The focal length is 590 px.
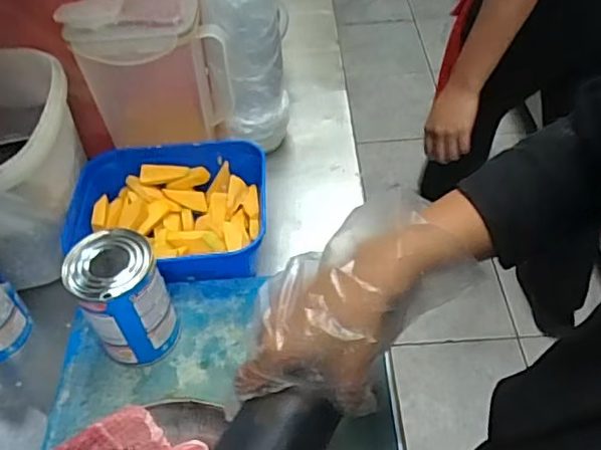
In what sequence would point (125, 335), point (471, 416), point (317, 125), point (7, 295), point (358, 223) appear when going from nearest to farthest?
1. point (358, 223)
2. point (125, 335)
3. point (7, 295)
4. point (317, 125)
5. point (471, 416)

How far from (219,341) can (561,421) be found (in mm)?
368

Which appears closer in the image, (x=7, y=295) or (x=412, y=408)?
(x=7, y=295)

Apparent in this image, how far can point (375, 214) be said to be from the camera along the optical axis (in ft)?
1.296

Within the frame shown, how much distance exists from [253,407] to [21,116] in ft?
1.547

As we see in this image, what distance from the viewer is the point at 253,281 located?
0.595 m

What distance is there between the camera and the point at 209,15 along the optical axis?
1.948 feet

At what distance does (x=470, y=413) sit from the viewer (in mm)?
1359

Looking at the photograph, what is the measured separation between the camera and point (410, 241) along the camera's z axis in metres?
0.344

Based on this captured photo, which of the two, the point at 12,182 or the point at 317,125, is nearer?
the point at 12,182

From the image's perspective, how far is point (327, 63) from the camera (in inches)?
34.64

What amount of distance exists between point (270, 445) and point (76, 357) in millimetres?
257

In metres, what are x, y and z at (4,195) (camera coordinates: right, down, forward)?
(-0.262, -0.026, 0.520)

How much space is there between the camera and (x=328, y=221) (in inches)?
26.63

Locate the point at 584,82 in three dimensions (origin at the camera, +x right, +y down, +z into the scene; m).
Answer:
(0.558, -0.280, 1.156)

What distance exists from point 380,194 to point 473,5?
876mm

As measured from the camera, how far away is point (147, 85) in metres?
0.606

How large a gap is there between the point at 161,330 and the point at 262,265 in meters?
0.141

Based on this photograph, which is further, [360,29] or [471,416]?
[360,29]

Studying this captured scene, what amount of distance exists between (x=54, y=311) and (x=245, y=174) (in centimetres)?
25.3

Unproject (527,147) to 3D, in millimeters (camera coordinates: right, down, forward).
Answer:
(151, -52, 392)

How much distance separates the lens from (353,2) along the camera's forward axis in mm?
2621

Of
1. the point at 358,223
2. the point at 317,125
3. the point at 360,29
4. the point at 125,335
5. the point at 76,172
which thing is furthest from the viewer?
the point at 360,29
